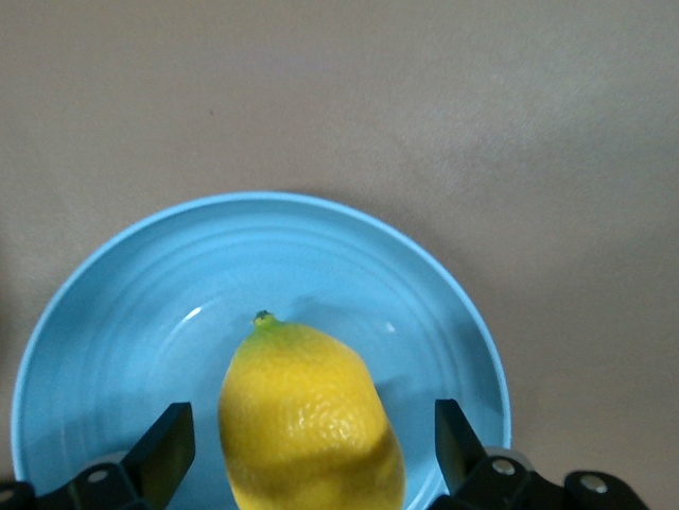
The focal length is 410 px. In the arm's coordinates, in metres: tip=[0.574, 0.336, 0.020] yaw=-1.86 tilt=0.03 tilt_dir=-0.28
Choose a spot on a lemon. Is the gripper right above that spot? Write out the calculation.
Lemon: at (307, 424)
Where the gripper would land: (315, 406)
Gap right in the image ≈ 0.001 m
Gap up in the image ≈ 0.015 m (as if seen from straight overhead; perspective puts the point's pixel below the landing spot)
Image right, in the arm's axes = (cos(yaw), sin(yaw)) = (cos(-1.86), sin(-1.86)) = (-0.285, -0.958)
Image up, in the arm's axes = (-sin(yaw), cos(yaw)) = (0.958, -0.285)
Move = gap right × image right + gap up × image up = 0.001 × (-0.285, -0.958) + 0.015 × (0.958, -0.285) = (0.014, -0.005) m
New position = tip + move = (0.574, 0.336) + (0.014, -0.005) = (0.588, 0.331) m
Distance to move = √(0.014² + (-0.005)²) = 0.015 m
Lined up (within 0.02 m)? 0.015 < 0.02, so yes
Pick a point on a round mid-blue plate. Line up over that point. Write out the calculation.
Round mid-blue plate: at (106, 319)
Where the gripper would land: (315, 406)
Gap right in the image ≈ -0.080 m
Gap up in the image ≈ 0.037 m
Image right, in the arm's axes = (cos(yaw), sin(yaw)) = (cos(-1.86), sin(-1.86)) = (-0.285, -0.958)
Image up, in the arm's axes = (-sin(yaw), cos(yaw)) = (0.958, -0.285)
Move = gap right × image right + gap up × image up = -0.080 × (-0.285, -0.958) + 0.037 × (0.958, -0.285) = (0.058, 0.066) m
New position = tip + move = (0.574, 0.336) + (0.058, 0.066) = (0.632, 0.402) m
Distance to move = √(0.058² + 0.066²) = 0.088 m
Lined up before the move (within 0.02 m)? 0.088 ≥ 0.02, so no
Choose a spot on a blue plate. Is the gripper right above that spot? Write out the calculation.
Blue plate: at (127, 319)
Where the gripper would land: (315, 406)
Gap right in the image ≈ -0.073 m
Gap up in the image ≈ 0.037 m
Image right, in the arm's axes = (cos(yaw), sin(yaw)) = (cos(-1.86), sin(-1.86)) = (-0.285, -0.958)
Image up, in the arm's axes = (-sin(yaw), cos(yaw)) = (0.958, -0.285)
Move = gap right × image right + gap up × image up = -0.073 × (-0.285, -0.958) + 0.037 × (0.958, -0.285) = (0.056, 0.059) m
New position = tip + move = (0.574, 0.336) + (0.056, 0.059) = (0.630, 0.395) m
Distance to move = √(0.056² + 0.059²) = 0.081 m
Lined up (within 0.02 m)? 0.081 ≥ 0.02, so no
